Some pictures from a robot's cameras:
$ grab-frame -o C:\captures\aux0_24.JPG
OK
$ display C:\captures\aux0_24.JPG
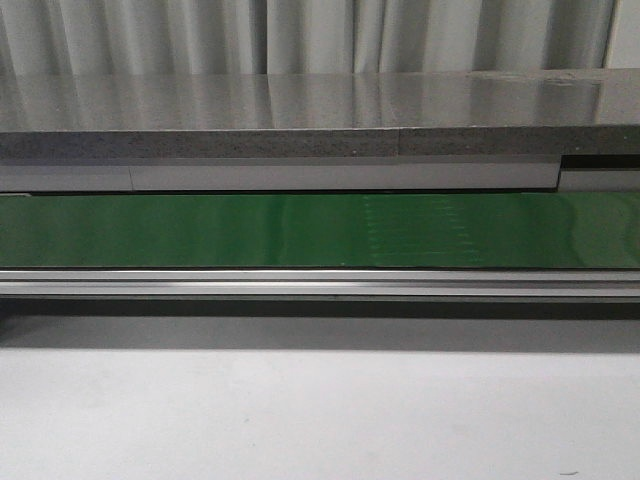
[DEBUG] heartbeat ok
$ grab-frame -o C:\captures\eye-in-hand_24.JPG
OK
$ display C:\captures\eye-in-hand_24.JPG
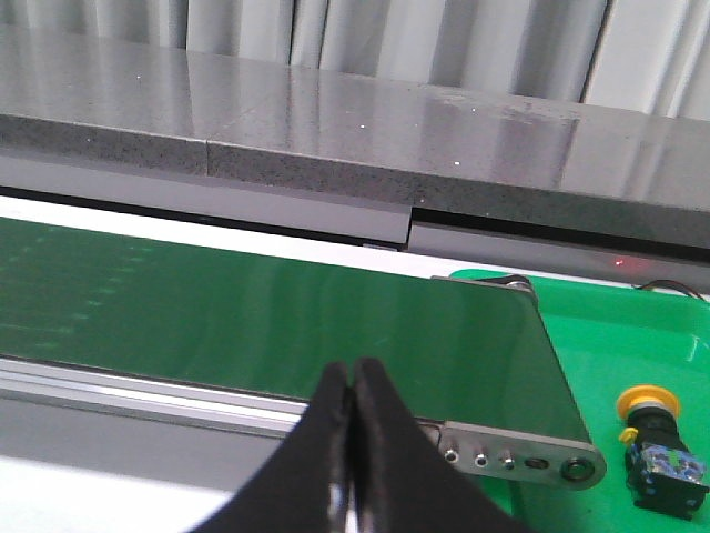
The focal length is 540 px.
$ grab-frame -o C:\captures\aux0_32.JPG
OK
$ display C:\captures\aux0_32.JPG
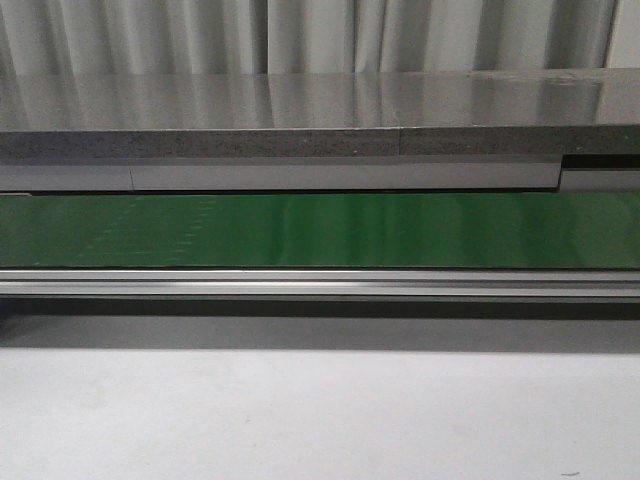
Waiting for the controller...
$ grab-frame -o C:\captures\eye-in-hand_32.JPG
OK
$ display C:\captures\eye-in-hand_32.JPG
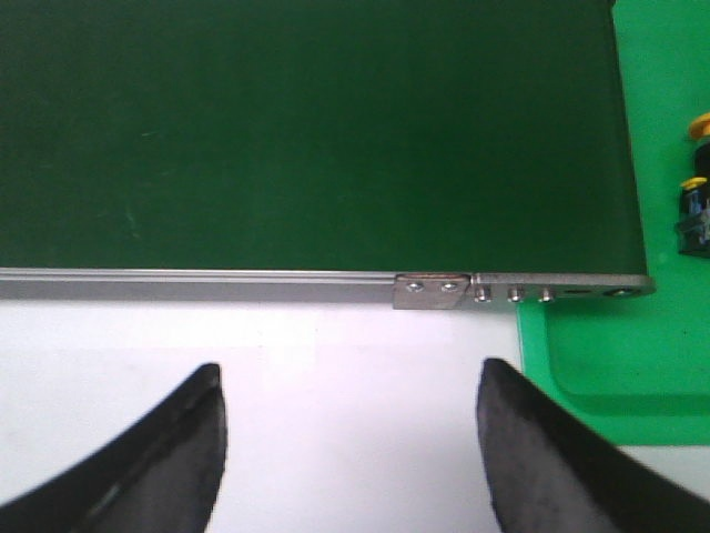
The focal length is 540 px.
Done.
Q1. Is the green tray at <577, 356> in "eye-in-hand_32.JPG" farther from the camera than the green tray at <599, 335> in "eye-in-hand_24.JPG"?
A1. No

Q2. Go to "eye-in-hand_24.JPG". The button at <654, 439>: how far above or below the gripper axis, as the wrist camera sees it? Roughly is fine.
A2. 15 cm down

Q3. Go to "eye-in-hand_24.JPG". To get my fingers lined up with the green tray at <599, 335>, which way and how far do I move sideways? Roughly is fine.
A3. 22 cm to the right

